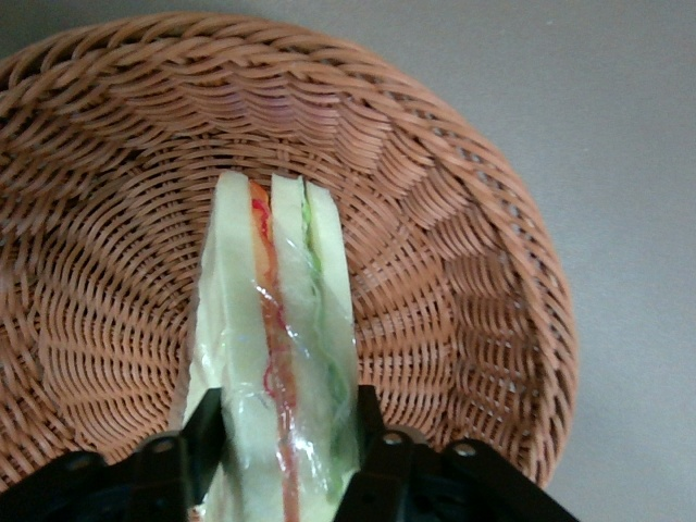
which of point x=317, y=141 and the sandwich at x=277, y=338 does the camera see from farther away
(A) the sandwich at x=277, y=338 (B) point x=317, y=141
B
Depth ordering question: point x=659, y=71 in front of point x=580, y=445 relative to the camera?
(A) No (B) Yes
B
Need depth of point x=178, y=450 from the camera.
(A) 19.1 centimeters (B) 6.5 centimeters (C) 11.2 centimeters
C
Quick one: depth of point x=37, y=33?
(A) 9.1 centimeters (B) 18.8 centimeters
B
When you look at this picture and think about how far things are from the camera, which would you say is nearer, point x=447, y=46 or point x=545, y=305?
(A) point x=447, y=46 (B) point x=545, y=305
B
